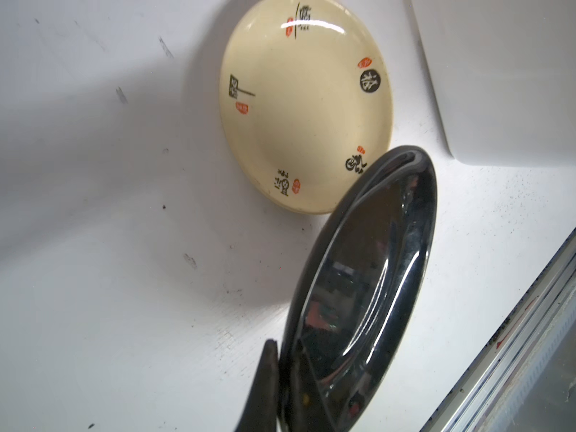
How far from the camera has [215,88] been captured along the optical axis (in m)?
0.166

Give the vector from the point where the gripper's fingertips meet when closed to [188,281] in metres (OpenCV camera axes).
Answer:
(-0.068, -0.006, 0.076)

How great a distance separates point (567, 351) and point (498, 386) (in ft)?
0.766

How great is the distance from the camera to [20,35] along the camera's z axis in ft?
0.399

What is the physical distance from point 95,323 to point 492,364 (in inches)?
19.82

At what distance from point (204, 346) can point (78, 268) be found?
0.096 m

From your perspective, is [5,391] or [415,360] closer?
[5,391]

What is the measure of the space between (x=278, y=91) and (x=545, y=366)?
637 mm

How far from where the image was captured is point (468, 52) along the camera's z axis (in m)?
0.202

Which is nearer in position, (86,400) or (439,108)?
(86,400)

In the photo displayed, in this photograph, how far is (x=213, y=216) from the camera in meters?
0.174

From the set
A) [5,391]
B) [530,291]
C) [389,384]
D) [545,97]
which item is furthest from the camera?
[530,291]

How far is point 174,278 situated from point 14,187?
3.82 inches

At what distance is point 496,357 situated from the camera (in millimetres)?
380

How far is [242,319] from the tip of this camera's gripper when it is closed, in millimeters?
105

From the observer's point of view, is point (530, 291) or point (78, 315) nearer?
point (78, 315)

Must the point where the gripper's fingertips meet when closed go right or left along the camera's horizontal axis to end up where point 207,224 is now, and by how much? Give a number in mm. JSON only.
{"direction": "left", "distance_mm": 55}

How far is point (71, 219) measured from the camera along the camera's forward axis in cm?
13.9

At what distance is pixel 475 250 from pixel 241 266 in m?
0.314

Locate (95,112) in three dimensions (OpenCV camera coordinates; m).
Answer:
(-0.113, -0.057, 0.138)

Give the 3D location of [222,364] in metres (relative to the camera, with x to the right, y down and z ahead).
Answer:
(-0.051, 0.107, 0.188)

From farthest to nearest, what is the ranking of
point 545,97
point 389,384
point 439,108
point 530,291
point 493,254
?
point 530,291 > point 493,254 > point 389,384 > point 439,108 > point 545,97

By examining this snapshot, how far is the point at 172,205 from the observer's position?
162mm

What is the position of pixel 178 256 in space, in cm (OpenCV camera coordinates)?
(-7.6, 2.6, 16.7)

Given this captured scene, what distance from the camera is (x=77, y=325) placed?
0.146 meters

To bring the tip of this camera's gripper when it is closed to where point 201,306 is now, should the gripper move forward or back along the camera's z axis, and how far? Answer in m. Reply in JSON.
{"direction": "forward", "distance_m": 0.082}

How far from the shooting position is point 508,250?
14.25 inches
